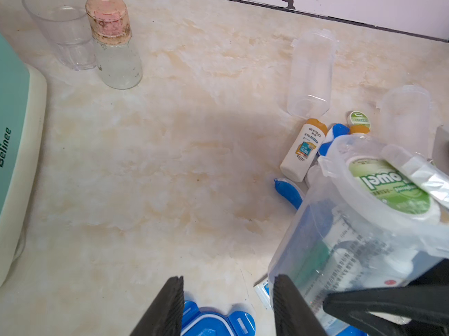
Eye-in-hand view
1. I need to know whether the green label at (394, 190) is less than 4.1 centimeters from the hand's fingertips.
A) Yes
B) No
B)
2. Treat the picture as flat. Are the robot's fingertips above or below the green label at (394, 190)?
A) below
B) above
A)
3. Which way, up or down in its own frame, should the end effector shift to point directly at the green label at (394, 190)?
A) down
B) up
B)
